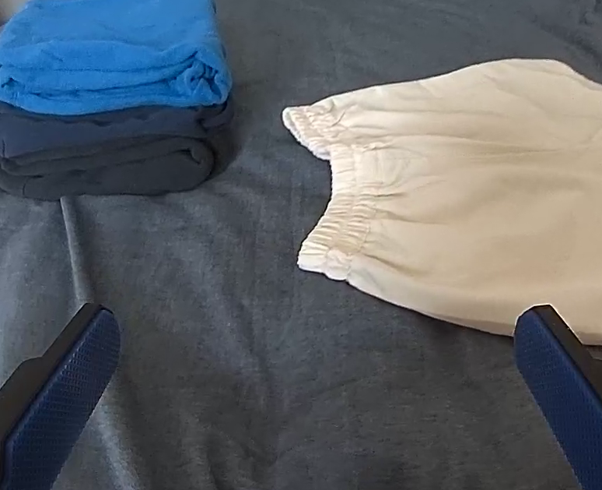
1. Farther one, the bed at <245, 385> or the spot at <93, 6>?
The spot at <93, 6>
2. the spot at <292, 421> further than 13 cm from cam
Yes
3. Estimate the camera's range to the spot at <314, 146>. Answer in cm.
About 41.2 cm
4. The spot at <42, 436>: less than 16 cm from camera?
Yes
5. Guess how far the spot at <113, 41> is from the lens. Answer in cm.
About 34.5 cm
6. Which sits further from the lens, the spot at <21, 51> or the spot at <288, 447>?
The spot at <21, 51>
